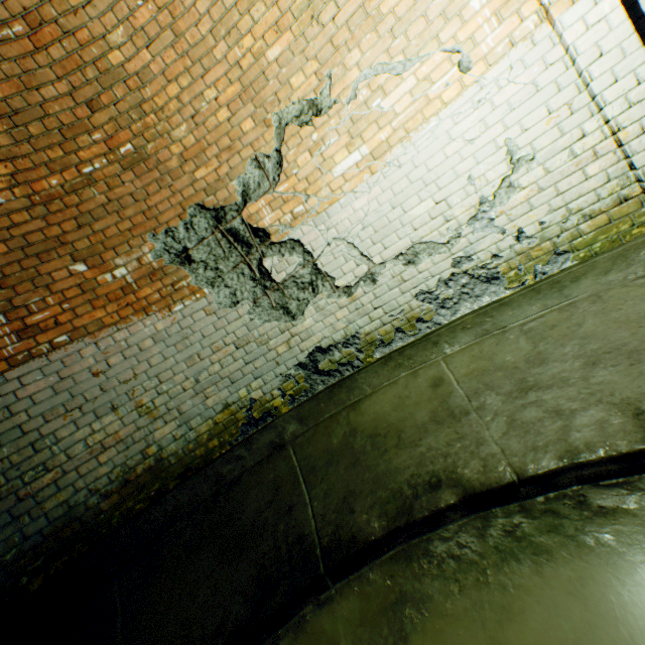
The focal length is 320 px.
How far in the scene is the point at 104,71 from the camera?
107 inches

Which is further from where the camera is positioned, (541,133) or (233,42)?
(233,42)

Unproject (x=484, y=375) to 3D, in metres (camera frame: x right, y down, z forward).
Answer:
(1.32, 0.43, 2.62)

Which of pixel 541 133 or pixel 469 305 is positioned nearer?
pixel 541 133

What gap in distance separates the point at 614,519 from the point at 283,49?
3871 mm

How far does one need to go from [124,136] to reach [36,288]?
1606mm

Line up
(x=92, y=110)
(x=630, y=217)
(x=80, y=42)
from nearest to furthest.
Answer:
(x=630, y=217) → (x=80, y=42) → (x=92, y=110)

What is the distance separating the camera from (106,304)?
3.13 metres

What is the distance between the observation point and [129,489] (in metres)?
2.95

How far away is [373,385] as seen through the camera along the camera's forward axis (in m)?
3.26

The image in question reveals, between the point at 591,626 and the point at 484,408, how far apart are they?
136cm

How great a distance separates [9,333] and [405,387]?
11.6 ft

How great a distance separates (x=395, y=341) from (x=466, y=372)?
756mm

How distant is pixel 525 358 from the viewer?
2.50m

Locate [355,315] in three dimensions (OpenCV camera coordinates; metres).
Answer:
(0.34, -0.07, 3.32)

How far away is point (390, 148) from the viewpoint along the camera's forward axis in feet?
9.51

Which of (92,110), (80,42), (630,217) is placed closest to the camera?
(630,217)

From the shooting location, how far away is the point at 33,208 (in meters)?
2.88

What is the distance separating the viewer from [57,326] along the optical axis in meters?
2.96

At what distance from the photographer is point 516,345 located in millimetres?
2615

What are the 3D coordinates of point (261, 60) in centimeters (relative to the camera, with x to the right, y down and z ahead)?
(-54, -231, 285)

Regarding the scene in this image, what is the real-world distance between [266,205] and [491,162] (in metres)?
2.05
